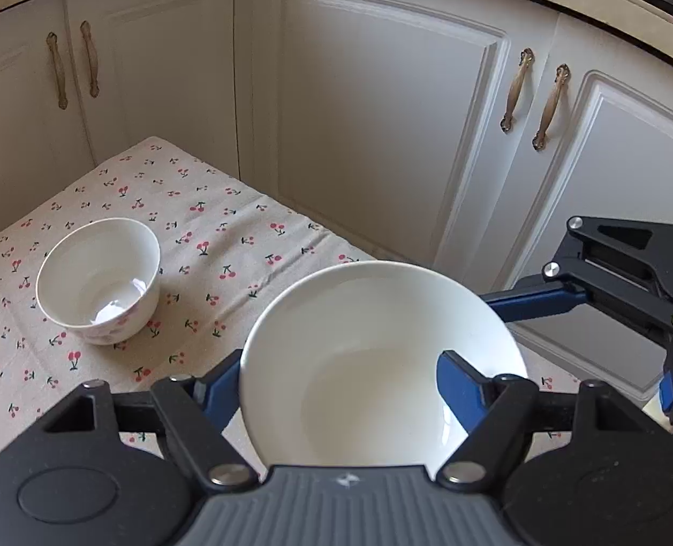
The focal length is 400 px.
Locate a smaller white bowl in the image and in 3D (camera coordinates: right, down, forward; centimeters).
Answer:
[100,277], at (-20.4, 0.5, 30.3)

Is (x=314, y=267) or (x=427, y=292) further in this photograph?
(x=314, y=267)

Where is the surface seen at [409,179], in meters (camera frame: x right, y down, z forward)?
(0.137, -0.177, 0.730)

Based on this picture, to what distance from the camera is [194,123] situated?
2.645 ft

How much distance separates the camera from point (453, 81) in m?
0.561

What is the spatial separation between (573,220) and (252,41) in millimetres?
802

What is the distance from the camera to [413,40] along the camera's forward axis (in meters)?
0.554

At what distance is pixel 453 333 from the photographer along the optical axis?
0.169 m

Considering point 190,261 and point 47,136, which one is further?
point 47,136

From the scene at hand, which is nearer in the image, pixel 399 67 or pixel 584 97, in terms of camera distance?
pixel 584 97

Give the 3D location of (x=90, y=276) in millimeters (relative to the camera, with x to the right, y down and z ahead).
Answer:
(-210, 4, 295)

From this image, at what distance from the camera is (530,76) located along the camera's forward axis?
1.566ft

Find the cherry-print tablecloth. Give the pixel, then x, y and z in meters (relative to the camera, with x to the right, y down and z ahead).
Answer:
[148,202], at (-0.201, -0.074, 0.389)

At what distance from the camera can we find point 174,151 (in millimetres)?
455

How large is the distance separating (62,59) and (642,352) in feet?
3.876

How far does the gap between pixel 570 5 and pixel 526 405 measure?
504mm

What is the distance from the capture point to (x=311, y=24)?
2.090ft

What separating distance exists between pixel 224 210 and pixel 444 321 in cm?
27.7

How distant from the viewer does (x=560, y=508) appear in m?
0.044
